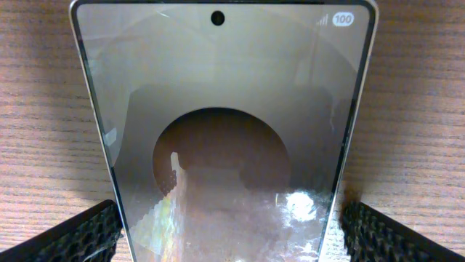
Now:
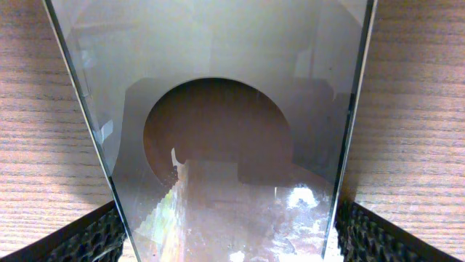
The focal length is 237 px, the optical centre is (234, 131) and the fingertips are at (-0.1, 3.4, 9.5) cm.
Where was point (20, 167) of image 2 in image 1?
[23, 169]
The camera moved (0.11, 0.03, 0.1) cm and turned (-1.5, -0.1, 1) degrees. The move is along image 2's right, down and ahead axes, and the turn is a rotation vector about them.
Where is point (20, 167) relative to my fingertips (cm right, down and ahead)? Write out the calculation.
Match in image 1: (23, 169)
Lens distortion: small
With the camera's turn undone = (23, 169) rotated by (1.5, 0.1, -1) degrees = (25, 166)
Shift in x = 25 - 20 = 5 px, too small to triangulate
Depth ≈ 8.7 cm
Right of the camera ≈ -8.0 cm
Down from the camera ≈ 1.3 cm
From the fingertips = (right, down, depth) - fingertips = (-8.0, 1.3, 8.7) - (-0.1, 3.4, 9.5) = (-7.9, -2.1, -0.8) cm
Between the fingers? no
